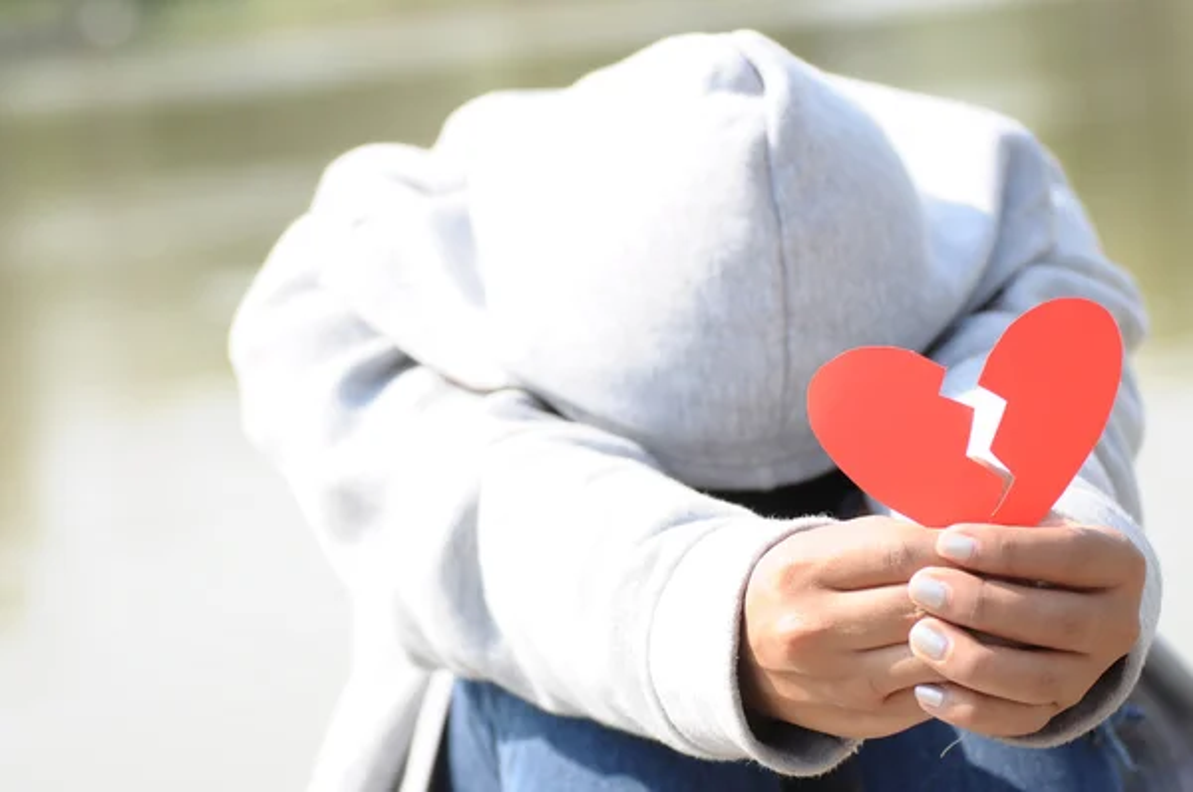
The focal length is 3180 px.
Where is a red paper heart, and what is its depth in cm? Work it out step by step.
Position in the image: (935, 426)
Edges: (832, 454), (1118, 383)
Span in the image = sqrt((1118 - 832)^2 + (454 - 383)^2) = 295 px
Physical span: about 11.5 cm
Distance = focal length * physical span / span in the image = 3180 * 11.5 / 295 = 124.0 cm
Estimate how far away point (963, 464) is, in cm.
124.0
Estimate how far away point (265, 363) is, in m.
1.642
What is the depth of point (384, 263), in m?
1.624
